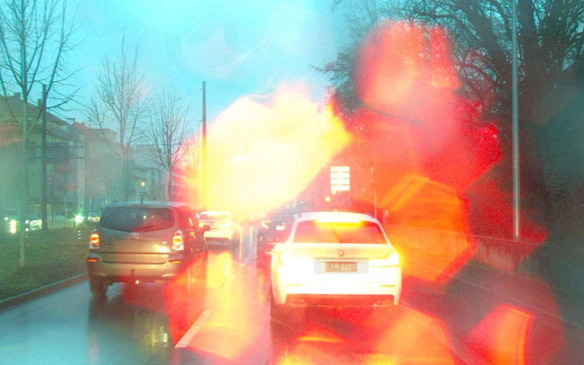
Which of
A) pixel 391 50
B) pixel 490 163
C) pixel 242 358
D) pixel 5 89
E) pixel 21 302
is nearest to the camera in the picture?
pixel 242 358

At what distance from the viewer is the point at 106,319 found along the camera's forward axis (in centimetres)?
1133

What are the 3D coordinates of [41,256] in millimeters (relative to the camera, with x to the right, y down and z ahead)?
(-7352, 2066, 20986)

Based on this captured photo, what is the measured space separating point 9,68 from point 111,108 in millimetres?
9434

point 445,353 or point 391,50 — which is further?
point 391,50

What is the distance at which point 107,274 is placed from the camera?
37.5 feet

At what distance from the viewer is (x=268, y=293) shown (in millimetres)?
9156

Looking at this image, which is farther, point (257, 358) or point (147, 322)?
point (147, 322)

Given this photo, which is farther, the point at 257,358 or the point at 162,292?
the point at 162,292

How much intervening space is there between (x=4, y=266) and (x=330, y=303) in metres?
11.6

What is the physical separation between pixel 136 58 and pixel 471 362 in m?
20.7

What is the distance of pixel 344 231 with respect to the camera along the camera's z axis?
9.24 meters

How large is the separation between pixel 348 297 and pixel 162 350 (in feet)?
12.3

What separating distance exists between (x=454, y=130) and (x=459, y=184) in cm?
649

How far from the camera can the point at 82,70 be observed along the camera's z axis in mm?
15543

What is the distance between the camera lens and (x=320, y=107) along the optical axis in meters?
67.2

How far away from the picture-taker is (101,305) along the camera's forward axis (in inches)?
448

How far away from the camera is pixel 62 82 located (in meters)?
15.7

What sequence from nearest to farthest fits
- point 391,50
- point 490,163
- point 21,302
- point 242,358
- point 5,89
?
point 242,358 < point 21,302 < point 5,89 < point 490,163 < point 391,50

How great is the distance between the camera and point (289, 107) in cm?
6742

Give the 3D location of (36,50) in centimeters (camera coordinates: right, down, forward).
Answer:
(-567, -279, 1604)

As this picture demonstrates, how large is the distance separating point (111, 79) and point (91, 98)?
102 cm

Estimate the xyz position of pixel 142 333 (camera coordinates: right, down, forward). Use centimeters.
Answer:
(-240, 231, 1144)
